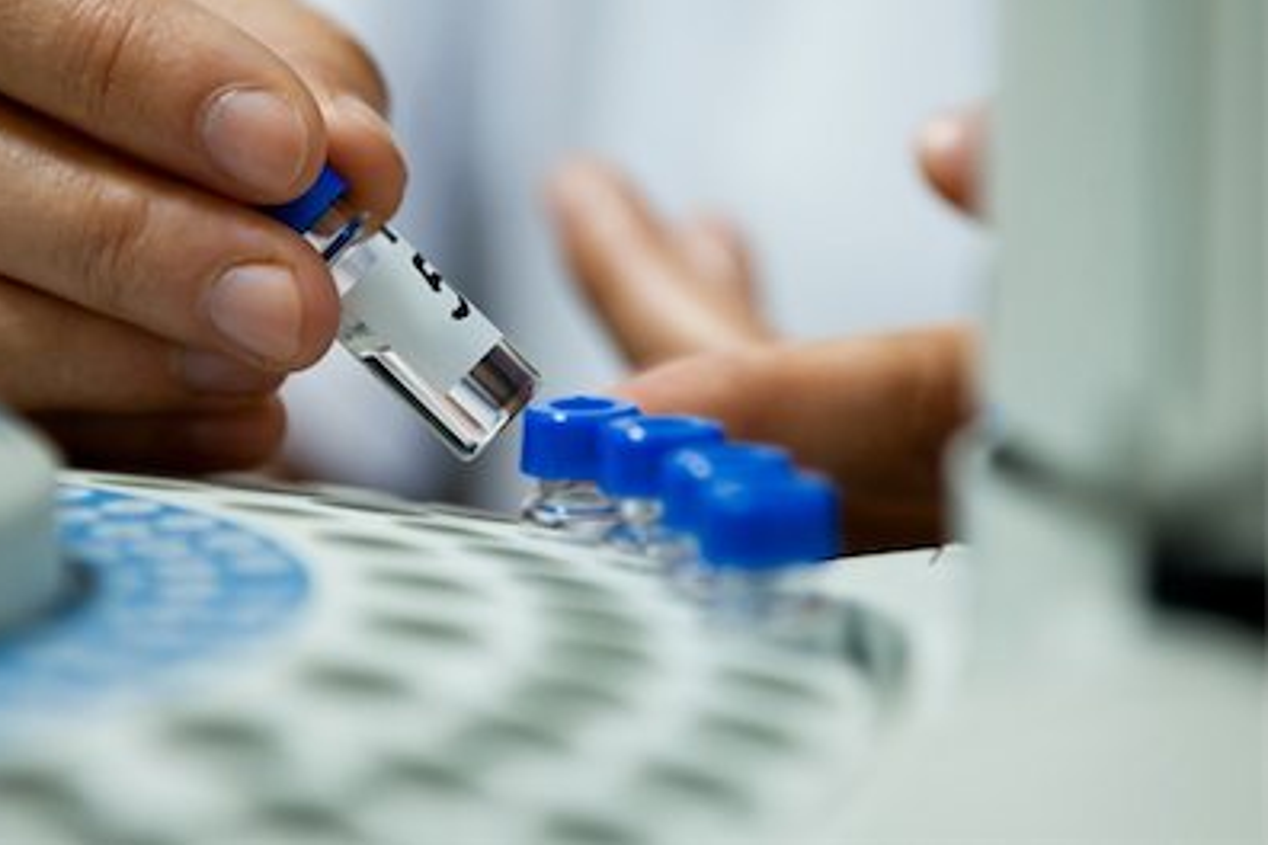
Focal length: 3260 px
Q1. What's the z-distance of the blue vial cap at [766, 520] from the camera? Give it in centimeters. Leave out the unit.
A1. 26

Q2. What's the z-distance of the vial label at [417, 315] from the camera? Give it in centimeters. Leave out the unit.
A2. 33

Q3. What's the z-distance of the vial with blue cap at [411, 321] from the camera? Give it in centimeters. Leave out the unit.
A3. 33

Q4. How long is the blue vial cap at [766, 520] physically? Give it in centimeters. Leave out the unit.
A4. 1

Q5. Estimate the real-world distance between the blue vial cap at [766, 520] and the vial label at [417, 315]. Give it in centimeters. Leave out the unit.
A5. 8

